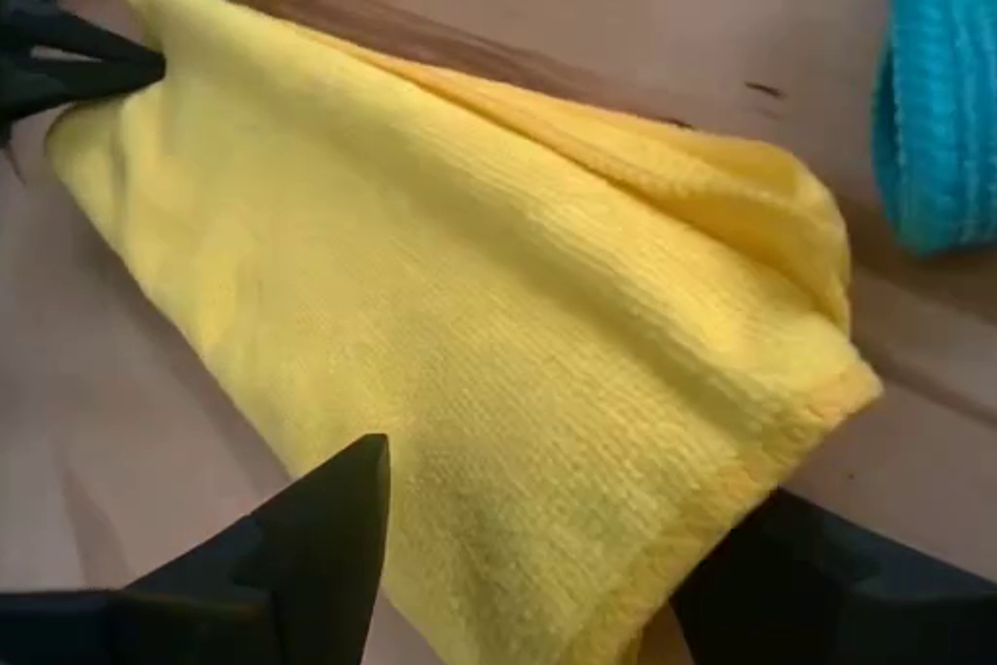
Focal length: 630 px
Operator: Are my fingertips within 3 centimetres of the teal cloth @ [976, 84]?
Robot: No.
